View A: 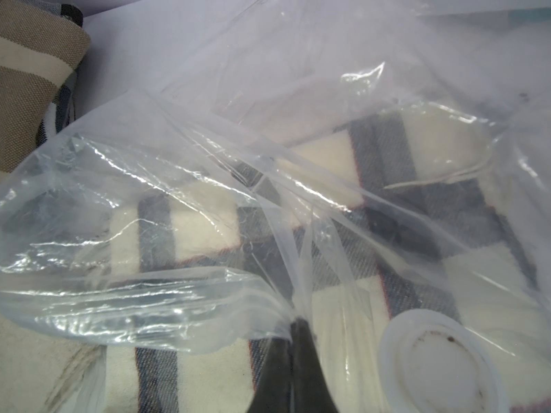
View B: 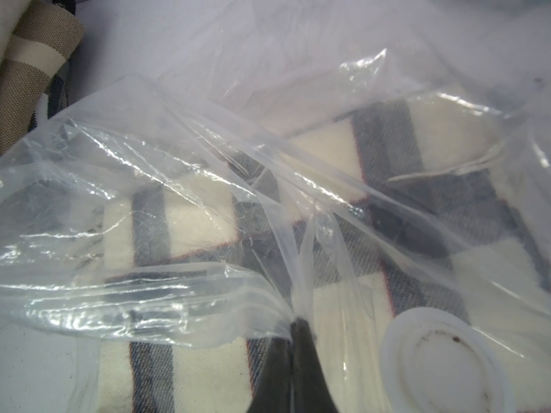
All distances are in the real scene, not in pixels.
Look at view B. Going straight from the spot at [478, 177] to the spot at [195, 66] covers 32cm.
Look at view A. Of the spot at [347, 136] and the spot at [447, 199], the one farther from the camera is the spot at [347, 136].
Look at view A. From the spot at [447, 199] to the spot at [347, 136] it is 10cm.
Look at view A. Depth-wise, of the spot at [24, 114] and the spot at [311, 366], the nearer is the spot at [311, 366].
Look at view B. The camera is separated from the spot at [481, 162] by 17cm.
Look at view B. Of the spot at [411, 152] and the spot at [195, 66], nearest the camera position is the spot at [411, 152].
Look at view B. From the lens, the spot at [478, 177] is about 17cm away.
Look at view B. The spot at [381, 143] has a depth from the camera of 20cm.
